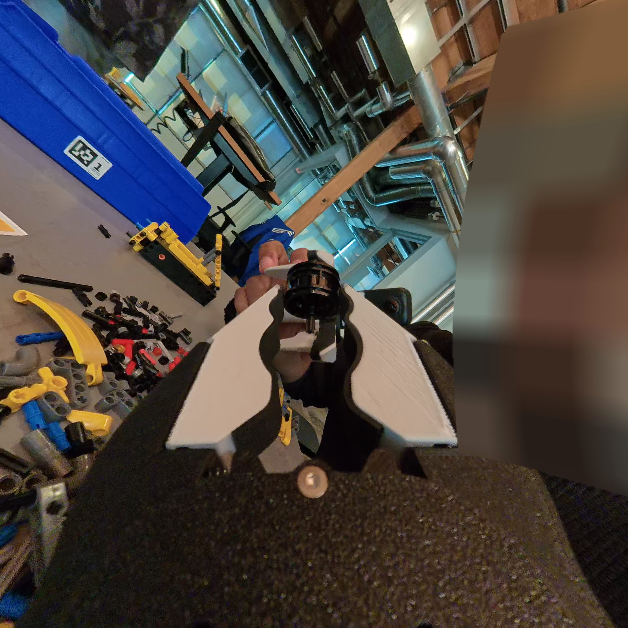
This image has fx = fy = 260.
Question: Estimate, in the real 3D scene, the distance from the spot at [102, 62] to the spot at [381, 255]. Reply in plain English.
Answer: It comes to 15 ft.

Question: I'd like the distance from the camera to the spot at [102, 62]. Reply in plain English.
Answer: Estimated at 3 ft.

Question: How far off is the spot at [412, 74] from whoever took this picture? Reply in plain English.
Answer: The camera is 7 ft from the spot at [412, 74].

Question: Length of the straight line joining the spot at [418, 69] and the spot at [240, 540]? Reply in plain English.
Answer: Approximately 10 ft.

